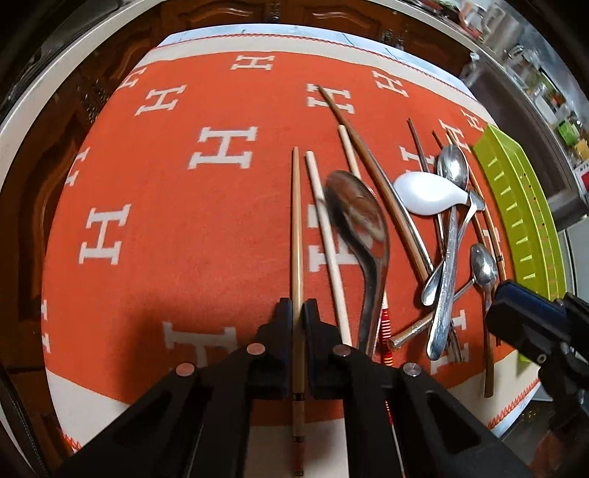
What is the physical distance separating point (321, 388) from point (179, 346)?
3.62 inches

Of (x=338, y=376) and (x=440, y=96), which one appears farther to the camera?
(x=440, y=96)

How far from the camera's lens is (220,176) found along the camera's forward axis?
5.86 inches

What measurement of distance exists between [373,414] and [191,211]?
147mm

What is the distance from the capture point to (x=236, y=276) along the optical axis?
0.432ft

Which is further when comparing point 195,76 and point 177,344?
point 195,76

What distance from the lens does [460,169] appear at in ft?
0.55

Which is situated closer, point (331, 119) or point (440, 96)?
point (331, 119)

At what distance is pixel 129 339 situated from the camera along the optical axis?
11.0 centimetres

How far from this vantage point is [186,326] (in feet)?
0.39

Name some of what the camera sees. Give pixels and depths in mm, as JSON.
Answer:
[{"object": "large metal spoon", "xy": [363, 228], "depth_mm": 127}, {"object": "light wooden chopstick", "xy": [296, 221], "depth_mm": 143}, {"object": "orange cloth", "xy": [166, 228], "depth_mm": 133}, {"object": "paler chopstick", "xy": [326, 239], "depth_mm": 141}]

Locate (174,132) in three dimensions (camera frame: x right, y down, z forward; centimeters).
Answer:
(-10.2, -10.0, 15.7)

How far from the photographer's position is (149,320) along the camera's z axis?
116mm

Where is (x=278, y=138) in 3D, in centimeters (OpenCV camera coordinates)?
(-1.2, -8.8, 16.5)

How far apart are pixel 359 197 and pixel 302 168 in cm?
5.6

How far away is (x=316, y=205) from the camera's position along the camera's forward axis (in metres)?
0.15

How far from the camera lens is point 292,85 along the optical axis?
0.622ft

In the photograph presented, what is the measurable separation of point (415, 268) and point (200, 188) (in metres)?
0.16
